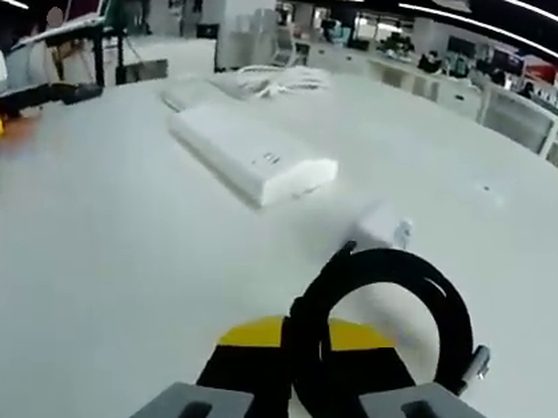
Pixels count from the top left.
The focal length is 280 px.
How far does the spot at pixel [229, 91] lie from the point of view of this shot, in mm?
It's about 541 millimeters away.

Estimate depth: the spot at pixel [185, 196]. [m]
I'd say 0.248 meters.

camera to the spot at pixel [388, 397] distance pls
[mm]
Somewhere near 61 millimeters.

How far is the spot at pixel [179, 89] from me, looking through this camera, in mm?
Approximately 548 millimeters.

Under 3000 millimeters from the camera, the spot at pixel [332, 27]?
no

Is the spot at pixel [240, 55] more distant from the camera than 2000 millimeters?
yes

